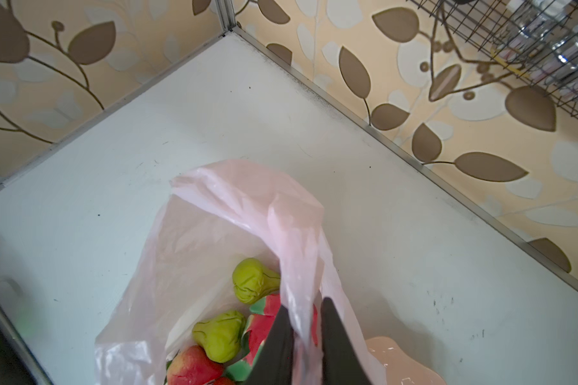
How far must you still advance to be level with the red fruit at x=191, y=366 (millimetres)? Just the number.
108
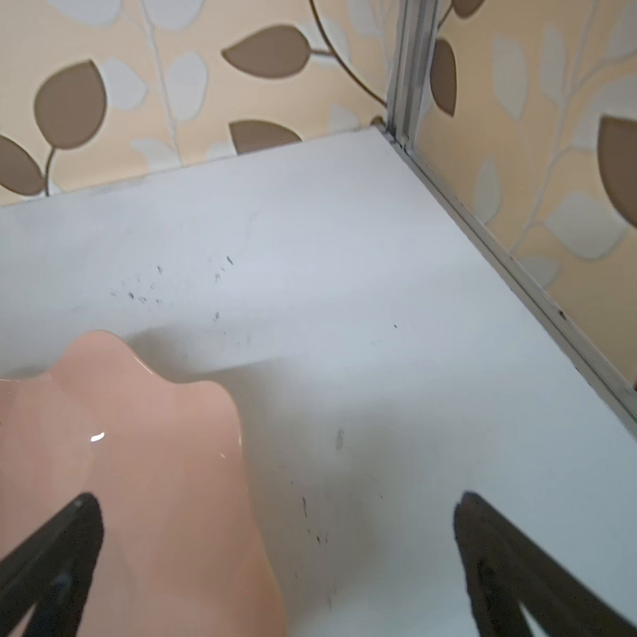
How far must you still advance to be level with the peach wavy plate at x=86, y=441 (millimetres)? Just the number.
120
